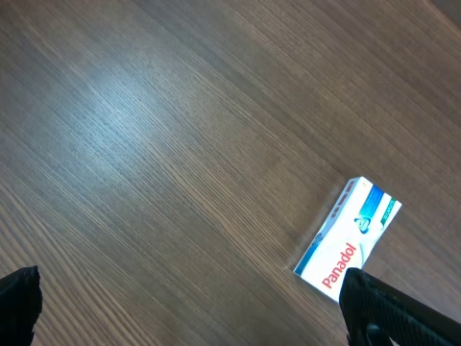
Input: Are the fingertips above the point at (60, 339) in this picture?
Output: Yes.
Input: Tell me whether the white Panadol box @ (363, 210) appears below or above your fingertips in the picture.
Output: Above.
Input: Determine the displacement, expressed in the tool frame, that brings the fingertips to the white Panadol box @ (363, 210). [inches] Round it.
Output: Right by 7 in; down by 4 in; forward by 8 in.
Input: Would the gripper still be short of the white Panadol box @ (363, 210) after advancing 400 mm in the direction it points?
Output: No.
